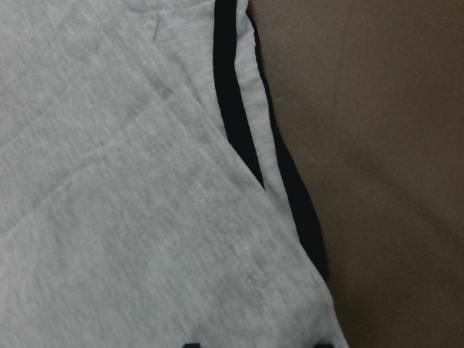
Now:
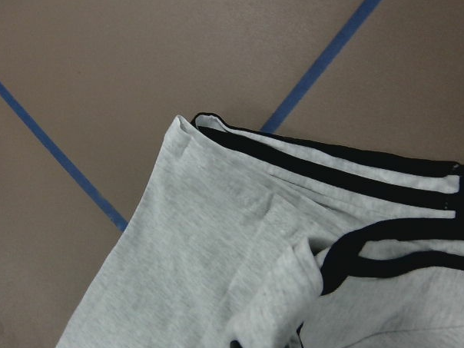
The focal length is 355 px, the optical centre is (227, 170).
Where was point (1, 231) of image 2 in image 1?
out of view
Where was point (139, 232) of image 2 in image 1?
out of view
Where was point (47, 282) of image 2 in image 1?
out of view
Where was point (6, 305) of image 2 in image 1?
out of view
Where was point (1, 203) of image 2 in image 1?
out of view
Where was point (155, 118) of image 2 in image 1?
out of view
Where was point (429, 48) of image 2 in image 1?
out of view
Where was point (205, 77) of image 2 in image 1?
out of view
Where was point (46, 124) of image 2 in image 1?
out of view
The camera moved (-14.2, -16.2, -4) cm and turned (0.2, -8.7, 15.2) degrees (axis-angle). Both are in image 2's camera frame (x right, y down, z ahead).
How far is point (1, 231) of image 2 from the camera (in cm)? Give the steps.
In image 1: out of view, so can't triangulate
Depth ~ 36.1 cm
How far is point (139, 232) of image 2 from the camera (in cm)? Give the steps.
In image 1: out of view, so can't triangulate
Depth ~ 29.8 cm
